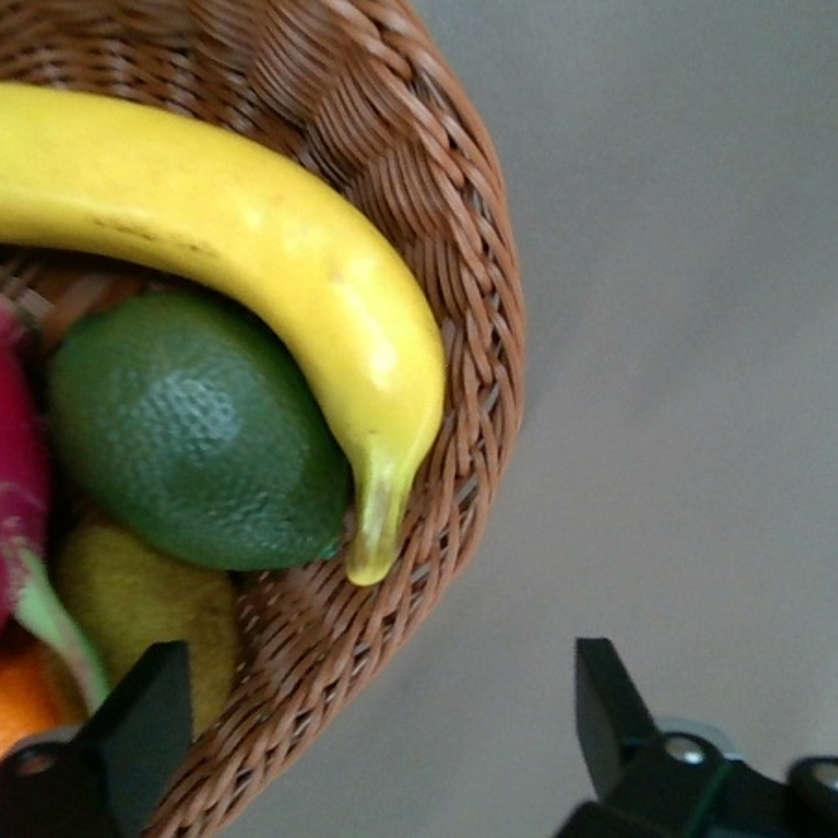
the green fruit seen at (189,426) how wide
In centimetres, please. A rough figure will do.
5cm
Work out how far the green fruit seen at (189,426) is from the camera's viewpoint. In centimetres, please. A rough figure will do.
16cm
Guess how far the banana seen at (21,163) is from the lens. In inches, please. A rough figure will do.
6in
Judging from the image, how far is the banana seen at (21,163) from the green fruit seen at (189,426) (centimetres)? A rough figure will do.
7cm
